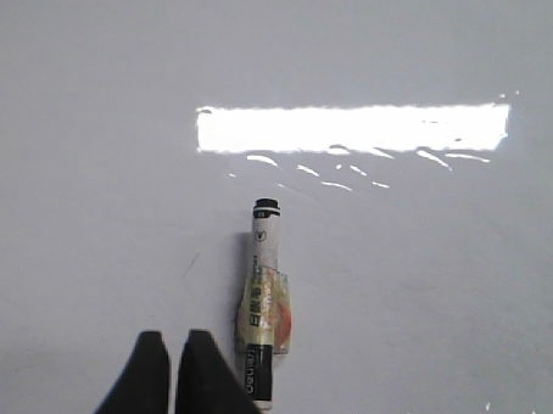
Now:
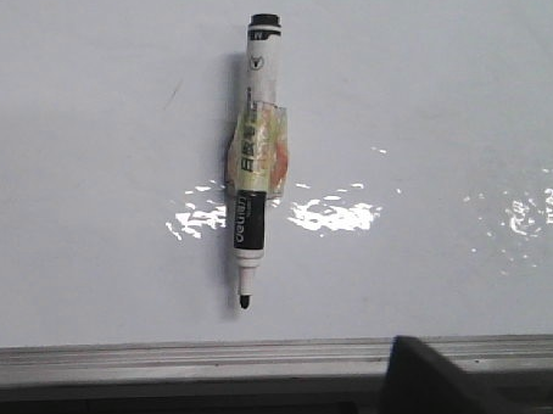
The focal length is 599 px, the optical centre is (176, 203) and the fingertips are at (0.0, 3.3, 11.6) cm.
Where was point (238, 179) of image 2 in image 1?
[247, 334]
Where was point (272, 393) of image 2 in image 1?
out of view
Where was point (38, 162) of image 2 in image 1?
[71, 319]
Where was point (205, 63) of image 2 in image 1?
[218, 240]
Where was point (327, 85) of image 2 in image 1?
[321, 261]
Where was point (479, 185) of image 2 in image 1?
[464, 351]
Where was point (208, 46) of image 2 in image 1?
[221, 227]
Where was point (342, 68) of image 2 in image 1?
[333, 247]
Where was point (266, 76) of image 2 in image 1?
[268, 246]
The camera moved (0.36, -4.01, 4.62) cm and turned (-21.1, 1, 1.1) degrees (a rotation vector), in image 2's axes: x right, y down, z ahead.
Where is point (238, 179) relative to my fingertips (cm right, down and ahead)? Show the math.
In image 1: (247, 334)
Lens distortion: small
Corrected for the turn = (247, 334) rotated by (21.1, -1, -1.1) degrees = (236, 109)
Shift in y = 109 - 179 = -70 px
Pixels from centre = 109 - 203 = -94 px
Depth = (focal length * move down - pixels from centre * move ahead) / shift = (599 * (-4.01) - (-94) * 4.62) / (-70) = (-2401.99 - (-434.28)) / (-70) = -1967.71 / (-70) = 28.1 cm
Right of the camera = (x - centre x) * depth / focal length = (238 - 176) * 28.1 / 599 = 2.9 cm
Down from the camera = (y - centre y) * depth / focal length = (179 - 203) * 28.1 / 599 = -1.1 cm
Offset = (right, down, depth) - fingertips = (2.9, -1.1, 28.1) - (0.0, 3.3, 11.6) = (2.9, -4.4, 16.5) cm
Between the fingers? no
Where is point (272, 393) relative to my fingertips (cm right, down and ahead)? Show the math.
In image 1: out of view, so can't triangulate
Depth by eye ~ 31.1 cm
Right of the camera = (x - centre x) * depth / focal length = (272 - 176) * 31.1 / 599 = 5.0 cm
Down from the camera = (y - centre y) * depth / focal length = (393 - 203) * 31.1 / 599 = 9.9 cm
Offset = (right, down, depth) - fingertips = (5.0, 9.9, 31.1) - (0.0, 3.3, 11.6) = (5.0, 6.6, 19.5) cm
Between the fingers? no
